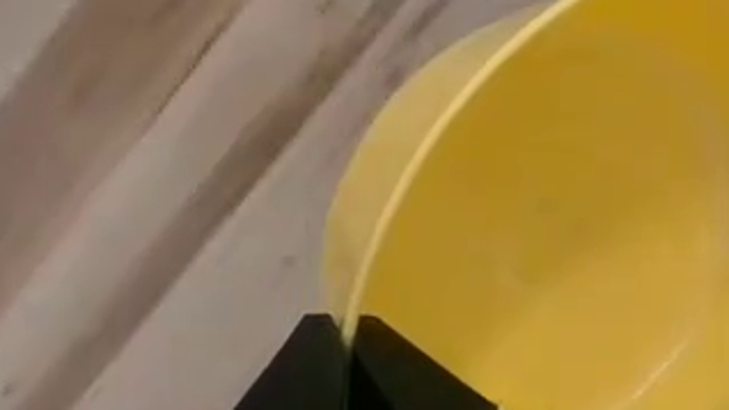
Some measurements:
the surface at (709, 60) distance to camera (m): 0.146
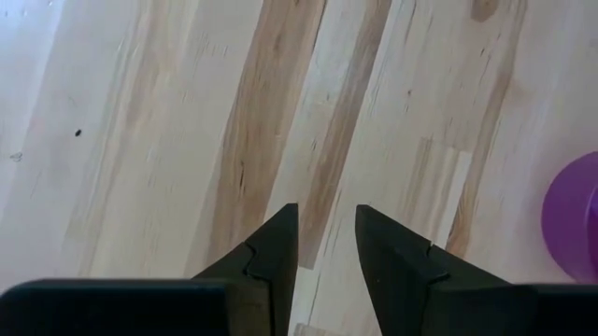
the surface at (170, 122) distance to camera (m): 0.217
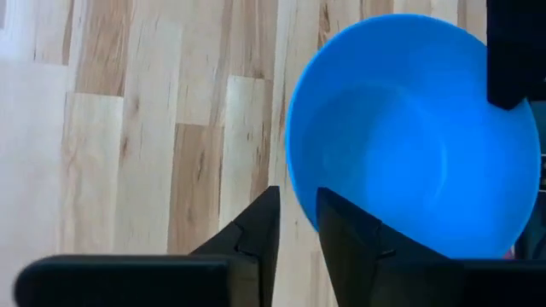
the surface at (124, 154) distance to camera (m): 0.239
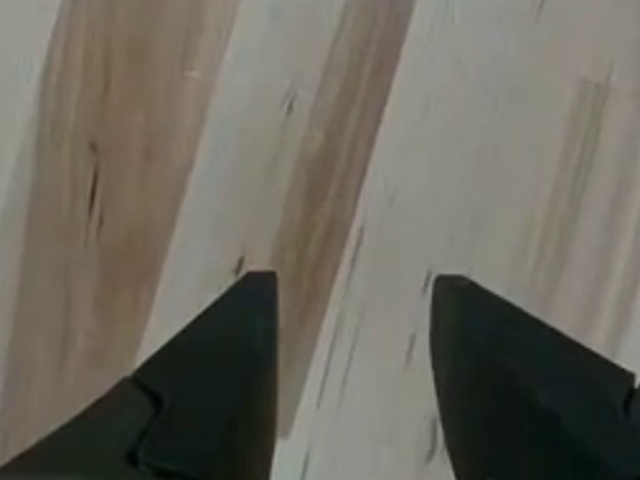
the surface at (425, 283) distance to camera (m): 0.224
